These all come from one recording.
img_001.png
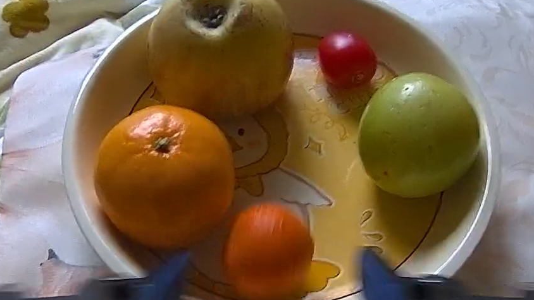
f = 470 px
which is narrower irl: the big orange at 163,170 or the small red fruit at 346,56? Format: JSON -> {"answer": "small red fruit"}
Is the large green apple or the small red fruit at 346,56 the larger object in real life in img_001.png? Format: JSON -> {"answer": "large green apple"}
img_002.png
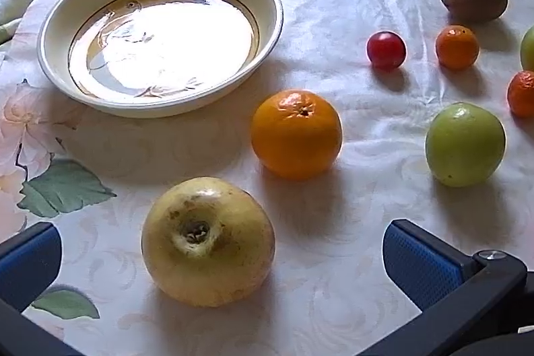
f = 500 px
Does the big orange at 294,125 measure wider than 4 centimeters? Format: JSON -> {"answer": true}
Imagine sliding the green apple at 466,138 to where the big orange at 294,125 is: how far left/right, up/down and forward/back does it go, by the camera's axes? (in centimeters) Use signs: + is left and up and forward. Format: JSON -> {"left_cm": 10.7, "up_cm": 0.8, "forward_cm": 1.6}
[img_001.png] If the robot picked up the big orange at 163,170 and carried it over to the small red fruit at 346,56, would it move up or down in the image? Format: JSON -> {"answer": "up"}
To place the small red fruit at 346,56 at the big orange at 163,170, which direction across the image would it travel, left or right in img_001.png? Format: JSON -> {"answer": "left"}
